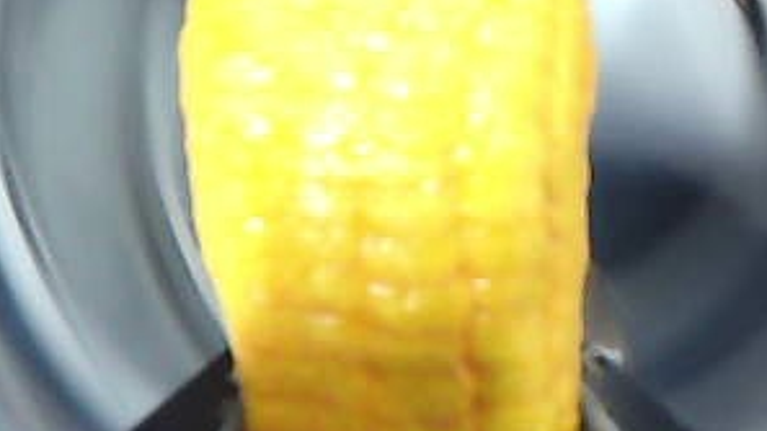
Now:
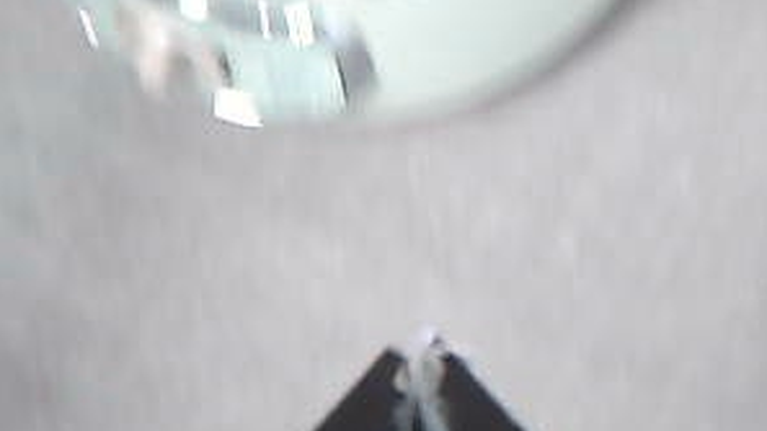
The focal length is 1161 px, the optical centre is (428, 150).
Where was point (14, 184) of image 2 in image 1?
out of view
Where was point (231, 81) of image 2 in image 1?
out of view
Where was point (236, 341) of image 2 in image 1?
out of view
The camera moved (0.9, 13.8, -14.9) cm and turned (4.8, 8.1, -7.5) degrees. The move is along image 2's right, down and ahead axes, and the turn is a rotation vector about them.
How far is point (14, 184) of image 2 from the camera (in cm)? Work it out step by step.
Match in image 1: out of view, so can't triangulate
Depth ~ 44.7 cm
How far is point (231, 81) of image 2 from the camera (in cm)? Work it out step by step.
Match in image 1: out of view, so can't triangulate
Depth ~ 38.5 cm
